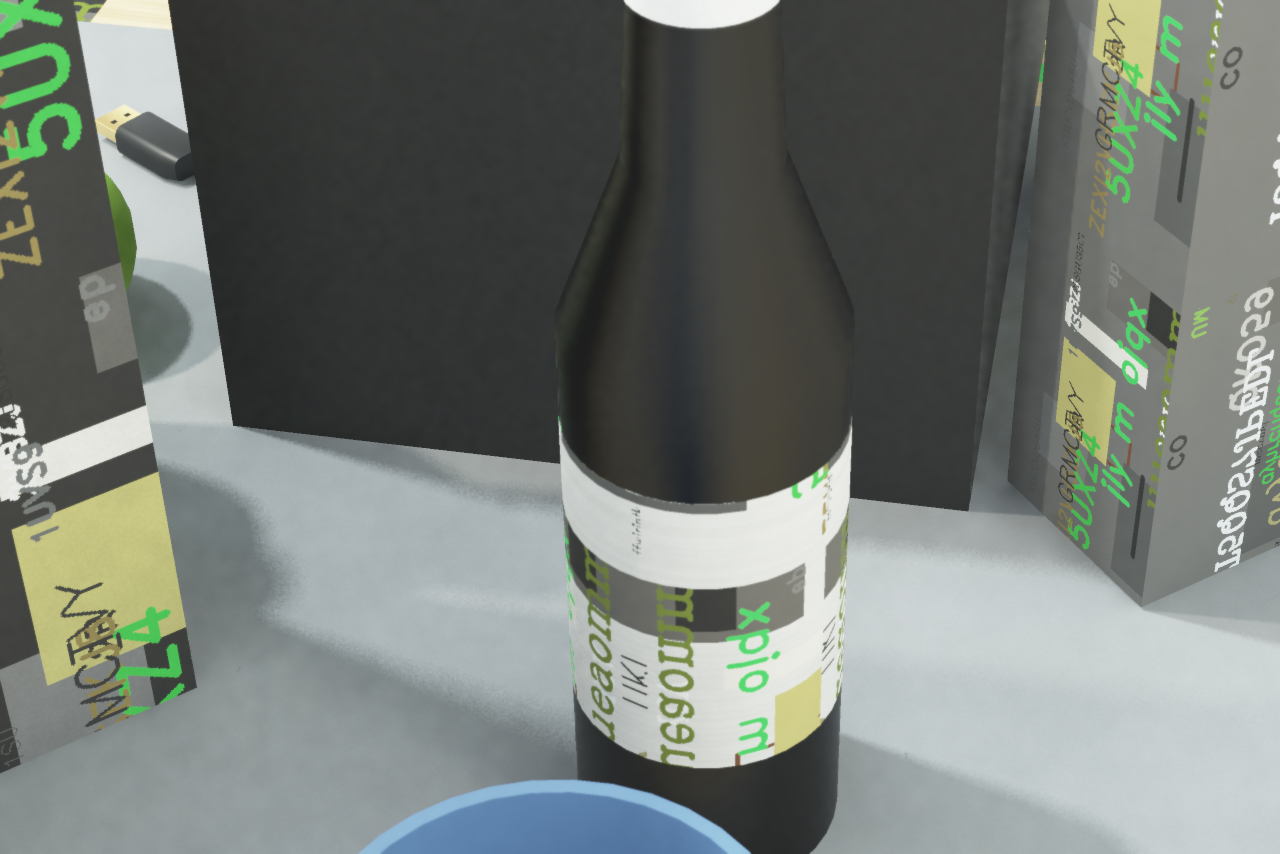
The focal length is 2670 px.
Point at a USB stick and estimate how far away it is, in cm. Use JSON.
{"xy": [149, 142], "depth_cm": 81.6}
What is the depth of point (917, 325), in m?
0.659
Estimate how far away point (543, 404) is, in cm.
70.0
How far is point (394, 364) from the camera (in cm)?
70.1
